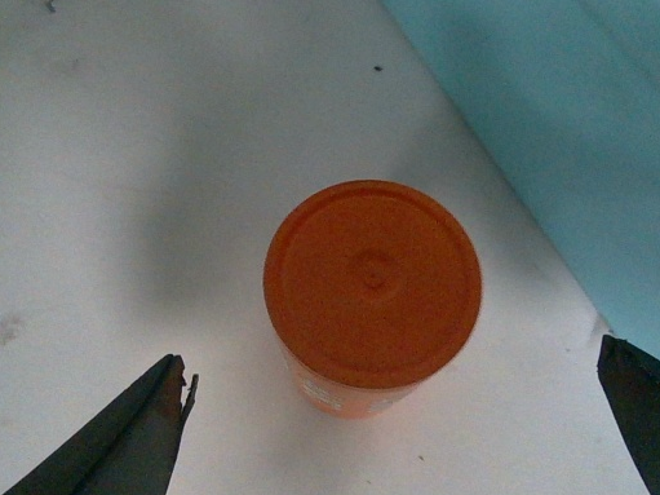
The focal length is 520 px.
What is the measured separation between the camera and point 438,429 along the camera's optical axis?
17.3 cm

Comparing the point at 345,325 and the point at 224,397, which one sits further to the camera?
the point at 224,397

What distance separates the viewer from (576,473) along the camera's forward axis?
16.9 centimetres

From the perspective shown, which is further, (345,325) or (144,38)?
(144,38)

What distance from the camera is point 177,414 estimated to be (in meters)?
0.098

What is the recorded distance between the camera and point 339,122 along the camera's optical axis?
0.711ft

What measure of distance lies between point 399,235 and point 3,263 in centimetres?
15.4

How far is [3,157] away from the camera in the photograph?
0.202 metres

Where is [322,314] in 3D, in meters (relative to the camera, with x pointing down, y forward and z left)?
(0.013, 0.103, 0.002)

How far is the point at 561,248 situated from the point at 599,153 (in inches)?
2.00

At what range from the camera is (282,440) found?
0.169 metres

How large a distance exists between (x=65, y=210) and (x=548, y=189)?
0.585ft

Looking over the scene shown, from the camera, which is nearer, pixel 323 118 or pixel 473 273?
pixel 473 273

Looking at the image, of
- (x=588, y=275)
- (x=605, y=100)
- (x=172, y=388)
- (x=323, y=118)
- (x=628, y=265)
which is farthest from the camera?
(x=323, y=118)

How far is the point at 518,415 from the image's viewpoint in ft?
0.575

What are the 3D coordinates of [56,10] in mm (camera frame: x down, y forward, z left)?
(-107, 231, 124)

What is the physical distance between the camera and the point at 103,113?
0.212 m

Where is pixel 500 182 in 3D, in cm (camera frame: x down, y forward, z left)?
(-2.6, 20.9, -6.9)

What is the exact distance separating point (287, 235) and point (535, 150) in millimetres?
108

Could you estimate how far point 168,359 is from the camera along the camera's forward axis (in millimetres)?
96

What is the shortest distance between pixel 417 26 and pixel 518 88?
0.213ft

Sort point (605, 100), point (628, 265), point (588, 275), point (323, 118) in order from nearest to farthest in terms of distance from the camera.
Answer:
point (605, 100)
point (628, 265)
point (588, 275)
point (323, 118)

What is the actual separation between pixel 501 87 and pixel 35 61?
0.193 m
